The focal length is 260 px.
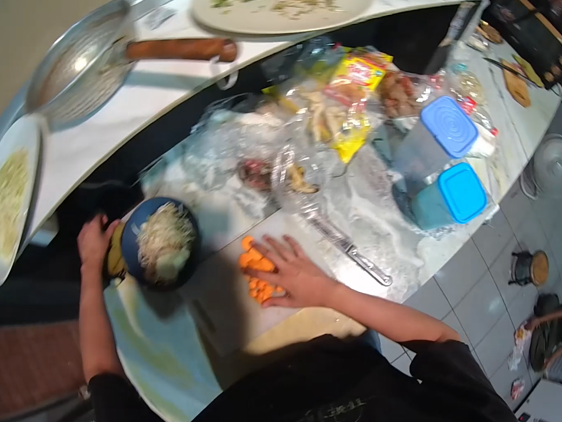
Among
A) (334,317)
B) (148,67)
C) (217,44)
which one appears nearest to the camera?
(217,44)

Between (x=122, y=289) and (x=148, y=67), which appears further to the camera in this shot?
(x=122, y=289)

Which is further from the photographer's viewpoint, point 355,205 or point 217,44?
point 355,205

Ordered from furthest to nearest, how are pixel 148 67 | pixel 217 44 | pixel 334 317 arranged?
pixel 334 317 → pixel 148 67 → pixel 217 44

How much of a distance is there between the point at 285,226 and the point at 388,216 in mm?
222

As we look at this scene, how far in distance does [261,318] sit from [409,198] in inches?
16.06

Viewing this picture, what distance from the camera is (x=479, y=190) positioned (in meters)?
0.357

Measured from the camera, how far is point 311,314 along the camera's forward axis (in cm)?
47.7

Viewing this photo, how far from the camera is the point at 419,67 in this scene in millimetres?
543

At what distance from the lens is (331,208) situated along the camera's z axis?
0.521 m

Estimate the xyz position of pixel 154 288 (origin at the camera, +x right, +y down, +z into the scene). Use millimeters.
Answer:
(-280, 170, 493)

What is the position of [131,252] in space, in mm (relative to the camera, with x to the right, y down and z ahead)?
(-332, 92, 488)

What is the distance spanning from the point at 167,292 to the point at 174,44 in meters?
0.478

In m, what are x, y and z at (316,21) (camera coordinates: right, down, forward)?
(0.038, -0.221, 0.234)

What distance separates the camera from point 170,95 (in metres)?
0.230

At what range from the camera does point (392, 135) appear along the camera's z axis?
21.79 inches

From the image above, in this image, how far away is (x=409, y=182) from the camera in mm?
519

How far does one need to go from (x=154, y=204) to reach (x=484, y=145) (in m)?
0.818

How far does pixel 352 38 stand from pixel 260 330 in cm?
79.4

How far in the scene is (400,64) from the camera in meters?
0.565

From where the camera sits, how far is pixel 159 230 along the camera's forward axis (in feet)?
1.613

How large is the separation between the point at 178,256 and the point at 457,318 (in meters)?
1.606

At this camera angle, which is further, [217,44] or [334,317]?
[334,317]
